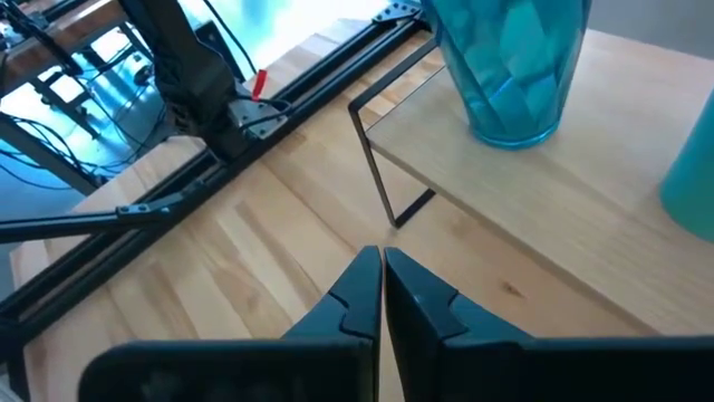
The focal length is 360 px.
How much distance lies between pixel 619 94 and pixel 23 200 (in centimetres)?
196.4

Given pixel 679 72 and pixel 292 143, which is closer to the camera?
pixel 679 72

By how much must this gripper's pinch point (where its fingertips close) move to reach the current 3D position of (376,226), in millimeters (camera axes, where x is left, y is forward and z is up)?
(-12, 310, -9)

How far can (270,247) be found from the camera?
44.1cm

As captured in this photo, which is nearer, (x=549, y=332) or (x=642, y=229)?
(x=642, y=229)

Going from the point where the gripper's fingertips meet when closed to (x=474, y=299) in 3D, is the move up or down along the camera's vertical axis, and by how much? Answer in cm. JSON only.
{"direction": "down", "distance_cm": 7.5}

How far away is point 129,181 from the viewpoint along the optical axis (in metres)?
0.585

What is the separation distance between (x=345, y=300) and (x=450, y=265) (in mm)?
319

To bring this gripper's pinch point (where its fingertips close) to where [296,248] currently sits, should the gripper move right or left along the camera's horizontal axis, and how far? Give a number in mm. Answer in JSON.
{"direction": "left", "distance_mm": 82}

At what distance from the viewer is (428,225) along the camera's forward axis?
0.403m

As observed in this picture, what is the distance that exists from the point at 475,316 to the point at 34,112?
10.936 ft

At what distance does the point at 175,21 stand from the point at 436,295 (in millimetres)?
412

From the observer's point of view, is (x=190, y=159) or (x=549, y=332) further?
(x=190, y=159)

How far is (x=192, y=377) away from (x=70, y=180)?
1720 millimetres

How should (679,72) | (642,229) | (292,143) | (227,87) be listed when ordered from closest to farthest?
(642,229) < (679,72) < (227,87) < (292,143)

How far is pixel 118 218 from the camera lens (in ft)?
1.458

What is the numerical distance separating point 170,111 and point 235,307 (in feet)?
0.831

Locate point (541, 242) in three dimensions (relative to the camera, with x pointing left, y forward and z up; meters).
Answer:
(-0.108, 0.211, -0.024)

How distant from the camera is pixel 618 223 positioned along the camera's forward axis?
0.207 metres

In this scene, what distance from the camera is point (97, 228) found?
42.9 centimetres

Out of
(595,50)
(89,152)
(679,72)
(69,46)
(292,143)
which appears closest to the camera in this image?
(679,72)

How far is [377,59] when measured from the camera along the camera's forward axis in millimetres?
588

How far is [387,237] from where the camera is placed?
40.8cm

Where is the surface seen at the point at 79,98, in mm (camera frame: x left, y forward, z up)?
(1929, 2498, 721)

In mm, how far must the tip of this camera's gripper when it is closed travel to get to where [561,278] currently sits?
144

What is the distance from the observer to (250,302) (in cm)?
40.5

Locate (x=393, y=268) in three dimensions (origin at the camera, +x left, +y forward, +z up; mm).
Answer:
(-9, 89, -16)
